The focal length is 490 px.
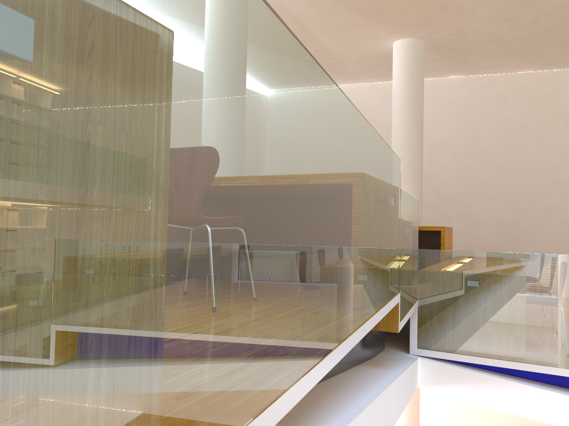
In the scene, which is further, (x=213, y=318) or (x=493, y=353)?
(x=493, y=353)

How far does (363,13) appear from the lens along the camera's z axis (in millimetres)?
6033

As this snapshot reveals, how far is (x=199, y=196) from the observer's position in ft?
2.27

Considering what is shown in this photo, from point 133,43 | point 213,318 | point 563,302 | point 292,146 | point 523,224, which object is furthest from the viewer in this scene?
point 523,224

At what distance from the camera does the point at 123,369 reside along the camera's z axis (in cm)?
54

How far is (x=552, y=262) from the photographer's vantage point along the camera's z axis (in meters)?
3.39

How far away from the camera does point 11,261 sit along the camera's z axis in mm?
406

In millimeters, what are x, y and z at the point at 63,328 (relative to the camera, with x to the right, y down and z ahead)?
(-206, 108, 459)

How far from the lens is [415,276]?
12.1ft

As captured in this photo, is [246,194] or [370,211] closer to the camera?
[246,194]

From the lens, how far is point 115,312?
0.53 m

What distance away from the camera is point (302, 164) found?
3.71 feet

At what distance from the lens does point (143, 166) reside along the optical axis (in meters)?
0.57

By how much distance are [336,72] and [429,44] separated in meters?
1.78

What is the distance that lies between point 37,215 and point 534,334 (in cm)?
368

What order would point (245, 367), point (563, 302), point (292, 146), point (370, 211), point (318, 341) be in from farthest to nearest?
point (563, 302)
point (370, 211)
point (318, 341)
point (292, 146)
point (245, 367)

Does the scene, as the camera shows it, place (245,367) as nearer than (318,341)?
Yes

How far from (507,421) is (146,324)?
8.40 m

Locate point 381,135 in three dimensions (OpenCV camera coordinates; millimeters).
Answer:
(1683, -1345, 8553)

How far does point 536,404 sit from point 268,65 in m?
3.39

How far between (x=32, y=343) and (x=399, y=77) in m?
6.83

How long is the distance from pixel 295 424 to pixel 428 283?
2.64 m

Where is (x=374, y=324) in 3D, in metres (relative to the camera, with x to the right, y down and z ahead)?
(0.37, 0.46, 2.03)
